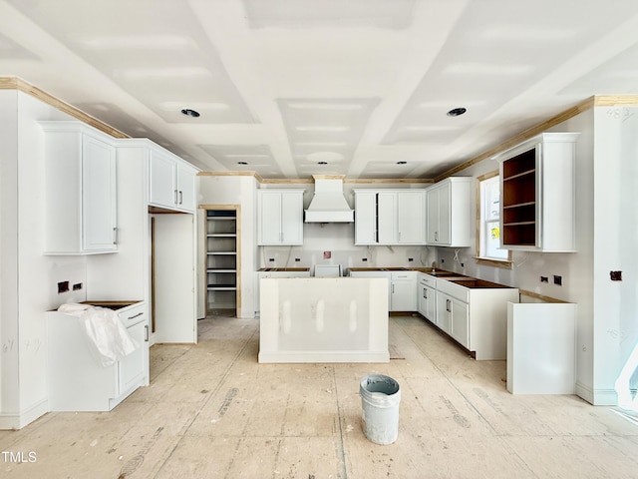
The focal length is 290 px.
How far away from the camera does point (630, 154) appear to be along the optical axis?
2.45 m

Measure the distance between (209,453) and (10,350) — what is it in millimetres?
1714

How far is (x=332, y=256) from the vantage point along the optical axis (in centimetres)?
585

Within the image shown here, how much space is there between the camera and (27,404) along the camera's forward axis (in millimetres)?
2219

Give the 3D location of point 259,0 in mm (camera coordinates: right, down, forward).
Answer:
(-289, -1164, 1403)

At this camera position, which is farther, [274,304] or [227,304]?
[227,304]

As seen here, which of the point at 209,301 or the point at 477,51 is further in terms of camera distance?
the point at 209,301

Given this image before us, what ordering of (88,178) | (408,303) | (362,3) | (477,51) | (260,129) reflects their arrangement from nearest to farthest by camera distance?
(362,3), (477,51), (88,178), (260,129), (408,303)

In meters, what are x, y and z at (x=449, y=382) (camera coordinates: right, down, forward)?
(1.30, 1.43, 2.88)

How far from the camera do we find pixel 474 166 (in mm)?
4387

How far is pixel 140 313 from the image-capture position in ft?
8.96

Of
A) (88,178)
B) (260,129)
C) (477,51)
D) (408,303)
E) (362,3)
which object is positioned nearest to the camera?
(362,3)

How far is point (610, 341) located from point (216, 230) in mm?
5595

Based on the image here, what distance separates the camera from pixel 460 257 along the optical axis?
4.78m

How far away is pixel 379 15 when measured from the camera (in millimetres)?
1498

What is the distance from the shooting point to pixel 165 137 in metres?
3.37

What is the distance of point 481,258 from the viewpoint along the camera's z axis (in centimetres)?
409

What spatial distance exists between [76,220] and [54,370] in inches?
49.3

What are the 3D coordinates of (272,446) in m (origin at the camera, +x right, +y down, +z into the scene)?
(-0.32, 1.43, 1.98)

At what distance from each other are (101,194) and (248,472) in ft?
8.18

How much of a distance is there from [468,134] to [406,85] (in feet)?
4.94

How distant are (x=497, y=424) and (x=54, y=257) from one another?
12.6ft

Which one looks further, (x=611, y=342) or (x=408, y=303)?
(x=408, y=303)
